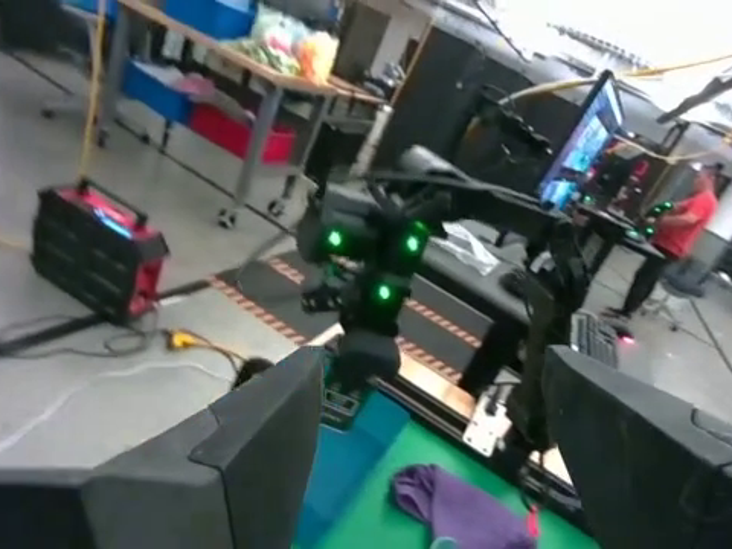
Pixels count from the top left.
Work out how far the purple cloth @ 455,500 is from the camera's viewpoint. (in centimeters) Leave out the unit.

68.1

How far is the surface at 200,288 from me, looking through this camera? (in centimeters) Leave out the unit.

255.6

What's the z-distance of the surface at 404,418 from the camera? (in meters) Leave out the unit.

0.745

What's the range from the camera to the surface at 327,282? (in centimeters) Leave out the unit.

52.2

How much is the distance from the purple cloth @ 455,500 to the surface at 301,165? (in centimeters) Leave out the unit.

333.7

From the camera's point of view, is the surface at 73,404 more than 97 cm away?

yes

